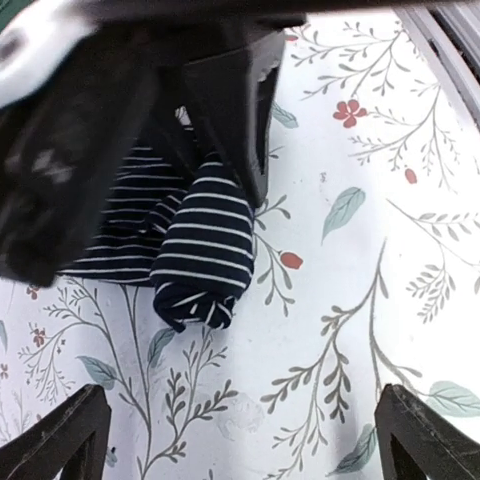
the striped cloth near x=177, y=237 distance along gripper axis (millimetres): 54
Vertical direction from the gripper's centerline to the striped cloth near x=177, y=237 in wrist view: up
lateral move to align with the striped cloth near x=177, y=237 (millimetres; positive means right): -25
